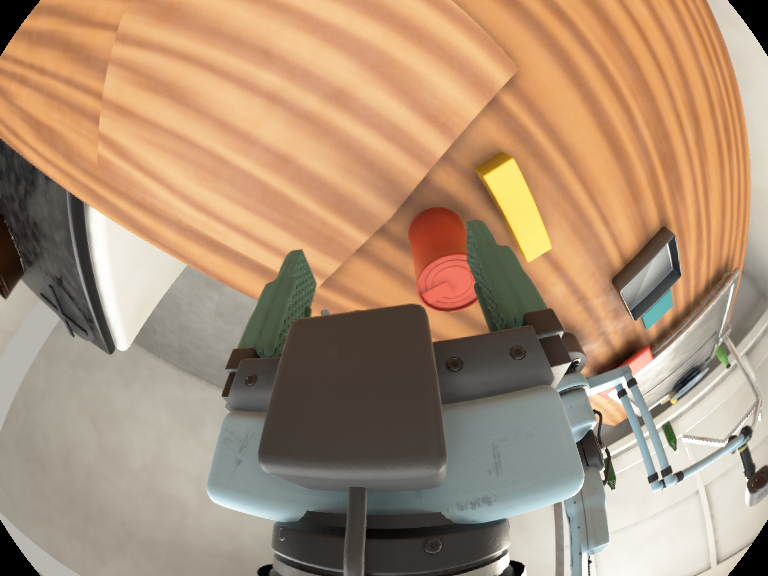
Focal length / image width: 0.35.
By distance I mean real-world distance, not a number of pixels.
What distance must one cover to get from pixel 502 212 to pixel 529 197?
3.2 cm

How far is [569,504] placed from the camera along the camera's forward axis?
0.223 m

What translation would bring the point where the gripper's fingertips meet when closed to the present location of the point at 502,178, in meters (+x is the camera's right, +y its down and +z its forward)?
(0.106, -0.079, 0.058)

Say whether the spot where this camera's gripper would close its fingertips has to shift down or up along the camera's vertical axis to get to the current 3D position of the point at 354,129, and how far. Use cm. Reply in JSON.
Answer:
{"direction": "up", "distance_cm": 11.5}

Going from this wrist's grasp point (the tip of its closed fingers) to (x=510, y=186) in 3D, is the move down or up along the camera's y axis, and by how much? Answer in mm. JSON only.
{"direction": "up", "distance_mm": 74}

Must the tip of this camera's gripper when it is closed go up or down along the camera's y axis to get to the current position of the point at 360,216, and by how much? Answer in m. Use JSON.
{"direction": "up", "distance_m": 0.050}

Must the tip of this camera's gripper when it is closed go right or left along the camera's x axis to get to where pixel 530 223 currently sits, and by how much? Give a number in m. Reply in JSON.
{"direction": "right", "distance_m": 0.148}

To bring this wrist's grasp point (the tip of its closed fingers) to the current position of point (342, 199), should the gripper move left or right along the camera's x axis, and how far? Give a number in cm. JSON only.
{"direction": "left", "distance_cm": 4.1}

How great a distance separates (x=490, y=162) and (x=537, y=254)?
117 millimetres

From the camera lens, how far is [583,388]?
34.6cm

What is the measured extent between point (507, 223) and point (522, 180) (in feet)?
0.172

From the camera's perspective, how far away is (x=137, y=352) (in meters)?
2.032

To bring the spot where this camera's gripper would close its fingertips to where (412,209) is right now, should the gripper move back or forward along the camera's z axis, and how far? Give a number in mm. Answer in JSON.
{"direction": "forward", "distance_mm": 110}

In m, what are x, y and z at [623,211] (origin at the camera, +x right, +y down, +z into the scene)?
(0.319, -0.102, 0.250)

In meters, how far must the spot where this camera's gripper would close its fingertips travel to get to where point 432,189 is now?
0.131

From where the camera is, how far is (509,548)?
1.241 meters

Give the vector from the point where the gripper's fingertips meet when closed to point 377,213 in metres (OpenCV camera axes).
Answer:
(-0.007, -0.052, 0.098)

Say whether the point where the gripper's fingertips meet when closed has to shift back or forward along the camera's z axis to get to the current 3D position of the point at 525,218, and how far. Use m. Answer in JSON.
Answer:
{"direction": "forward", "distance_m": 0.083}

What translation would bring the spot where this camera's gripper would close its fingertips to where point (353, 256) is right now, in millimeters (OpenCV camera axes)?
(-36, -16, 147)

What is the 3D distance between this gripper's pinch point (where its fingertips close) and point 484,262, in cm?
6.2
